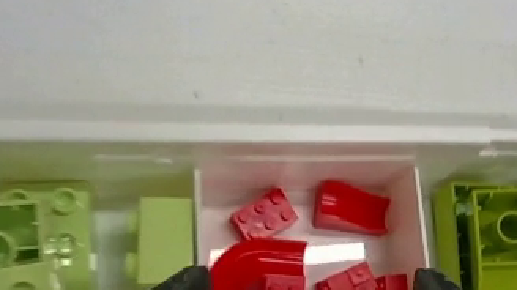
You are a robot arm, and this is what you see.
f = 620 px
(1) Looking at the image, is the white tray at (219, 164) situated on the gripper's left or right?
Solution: left
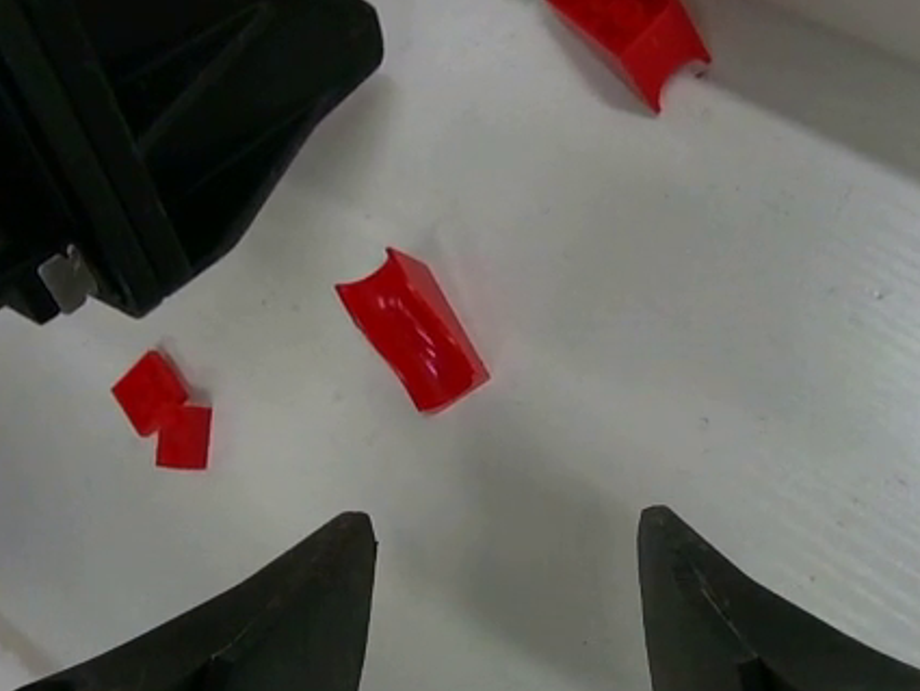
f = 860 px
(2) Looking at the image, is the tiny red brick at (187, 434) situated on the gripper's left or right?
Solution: left
